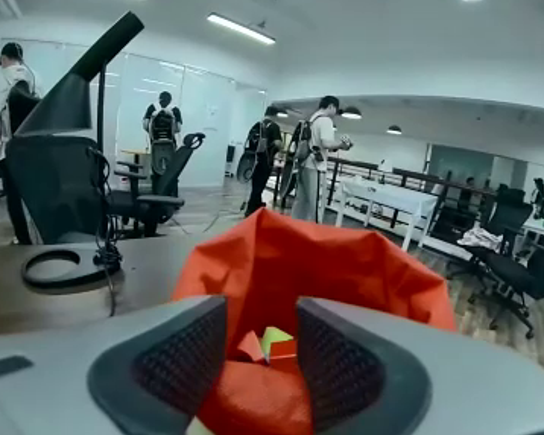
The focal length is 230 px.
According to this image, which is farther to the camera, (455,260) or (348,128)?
(348,128)

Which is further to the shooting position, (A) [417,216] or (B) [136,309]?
(A) [417,216]

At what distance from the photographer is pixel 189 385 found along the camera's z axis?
0.250 feet

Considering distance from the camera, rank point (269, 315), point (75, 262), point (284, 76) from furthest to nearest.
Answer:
point (284, 76) > point (75, 262) > point (269, 315)

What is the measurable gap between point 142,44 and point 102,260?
4487 millimetres

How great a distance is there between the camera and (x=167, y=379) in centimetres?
6.4

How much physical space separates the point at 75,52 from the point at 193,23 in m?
2.249

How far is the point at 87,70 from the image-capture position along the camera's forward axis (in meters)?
0.287

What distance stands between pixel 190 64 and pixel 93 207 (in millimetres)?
4030

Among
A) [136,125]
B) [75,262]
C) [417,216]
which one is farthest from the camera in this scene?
[136,125]

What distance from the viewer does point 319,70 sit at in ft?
12.805

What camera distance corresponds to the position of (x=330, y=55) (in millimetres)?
3629

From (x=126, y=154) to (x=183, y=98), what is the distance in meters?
1.531

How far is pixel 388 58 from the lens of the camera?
9.618ft

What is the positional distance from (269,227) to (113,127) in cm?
439.2

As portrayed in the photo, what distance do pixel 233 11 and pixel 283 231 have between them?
16.184ft

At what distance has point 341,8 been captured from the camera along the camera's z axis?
281.4 centimetres

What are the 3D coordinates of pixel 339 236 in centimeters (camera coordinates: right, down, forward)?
(5.9, 1.7, 19.8)

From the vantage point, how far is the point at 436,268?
7.399ft

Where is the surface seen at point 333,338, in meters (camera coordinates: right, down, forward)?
(0.021, 0.043, 0.076)

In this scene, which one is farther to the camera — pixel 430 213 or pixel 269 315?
pixel 430 213

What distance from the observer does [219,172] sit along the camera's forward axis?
483.1cm

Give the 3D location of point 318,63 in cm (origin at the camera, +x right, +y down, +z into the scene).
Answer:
(94.6, -303.4, 386.7)
